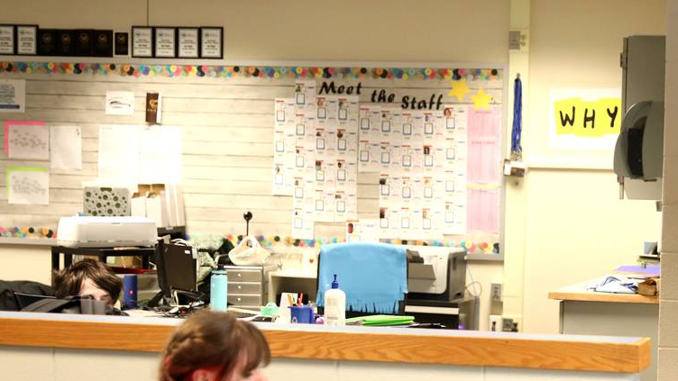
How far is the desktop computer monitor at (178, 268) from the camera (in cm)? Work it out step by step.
Opposite edges: (174, 241), (181, 303)
Physical size: about 33.7 cm
Size in the image = sqrt((181 - 174)^2 + (303 - 241)^2) = 62 px
Focal length: about 1390 px
Distance = focal length * physical size / size in the image = 1390 * 33.7 / 62 = 755.5 cm
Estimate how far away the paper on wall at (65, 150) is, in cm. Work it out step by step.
Opposite edges: (65, 124), (65, 171)
Physical size: about 32.4 cm
Size in the image = 171 - 124 = 47 px
Distance = focal length * physical size / size in the image = 1390 * 32.4 / 47 = 958.2 cm
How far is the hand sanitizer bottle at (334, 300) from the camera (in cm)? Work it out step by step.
Opposite edges: (335, 274), (335, 325)
Physical size: about 19.5 cm
Size in the image = 325 - 274 = 51 px
Distance = focal length * physical size / size in the image = 1390 * 19.5 / 51 = 531.5 cm
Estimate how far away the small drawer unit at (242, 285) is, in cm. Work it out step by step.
Opposite edges: (223, 266), (265, 303)
Physical size: about 35.0 cm
Size in the image = sqrt((265 - 223)^2 + (303 - 266)^2) = 56 px
Distance = focal length * physical size / size in the image = 1390 * 35.0 / 56 = 868.8 cm
